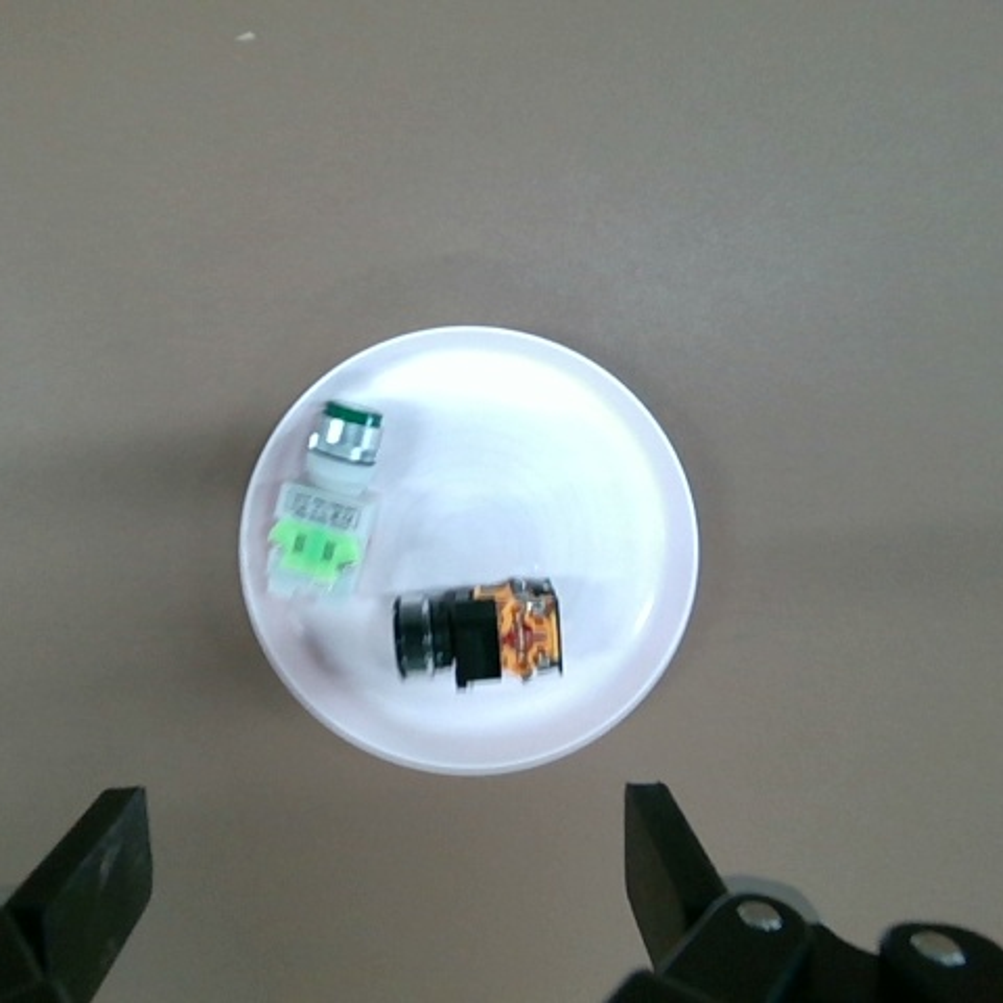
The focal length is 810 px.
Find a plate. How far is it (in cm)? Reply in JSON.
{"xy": [602, 460], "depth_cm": 33.1}
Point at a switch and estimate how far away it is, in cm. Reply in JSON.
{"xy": [481, 636], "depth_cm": 32.2}
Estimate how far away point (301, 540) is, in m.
0.318
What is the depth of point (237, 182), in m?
0.324
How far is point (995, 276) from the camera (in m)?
0.315
